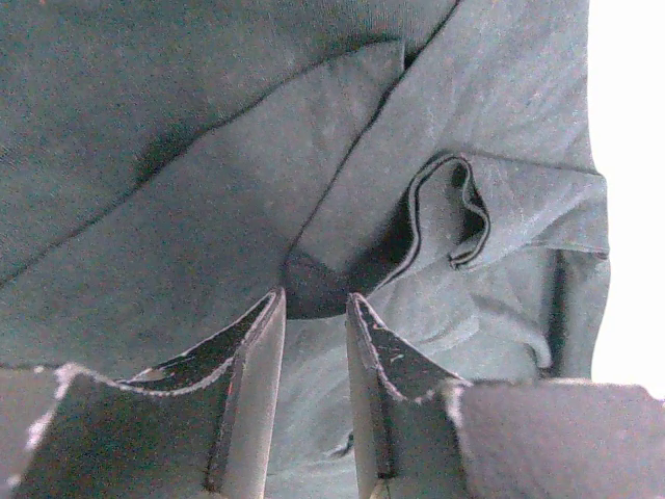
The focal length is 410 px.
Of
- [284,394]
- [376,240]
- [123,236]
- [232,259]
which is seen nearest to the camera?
[123,236]

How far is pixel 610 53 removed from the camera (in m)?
0.197

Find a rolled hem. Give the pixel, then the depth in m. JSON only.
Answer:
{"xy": [452, 213], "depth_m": 0.162}

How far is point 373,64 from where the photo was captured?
0.122 m

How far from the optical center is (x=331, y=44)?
0.384 ft

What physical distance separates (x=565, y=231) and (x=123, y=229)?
206 millimetres

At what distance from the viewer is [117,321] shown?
0.419 feet

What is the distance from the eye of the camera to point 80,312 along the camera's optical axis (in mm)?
121

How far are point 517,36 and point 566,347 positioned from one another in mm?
236

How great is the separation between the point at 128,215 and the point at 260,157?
4.1 centimetres

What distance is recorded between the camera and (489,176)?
0.159m

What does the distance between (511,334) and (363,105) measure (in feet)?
0.662

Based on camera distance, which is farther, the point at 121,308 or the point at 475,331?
the point at 475,331

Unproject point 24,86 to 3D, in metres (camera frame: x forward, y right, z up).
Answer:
(0.089, -0.068, 0.037)

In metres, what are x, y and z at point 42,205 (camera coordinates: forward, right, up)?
(0.102, -0.074, 0.012)

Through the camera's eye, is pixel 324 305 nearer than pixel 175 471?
No

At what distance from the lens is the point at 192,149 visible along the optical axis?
0.370 ft

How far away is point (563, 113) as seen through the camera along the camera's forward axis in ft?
0.587
